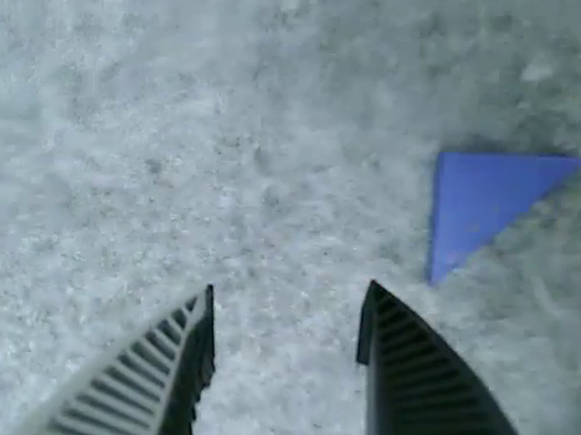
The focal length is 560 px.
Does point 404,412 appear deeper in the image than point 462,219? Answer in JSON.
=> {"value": false}
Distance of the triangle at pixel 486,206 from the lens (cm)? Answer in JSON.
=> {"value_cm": 19.8}
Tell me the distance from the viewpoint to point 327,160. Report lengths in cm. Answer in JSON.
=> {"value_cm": 20.4}
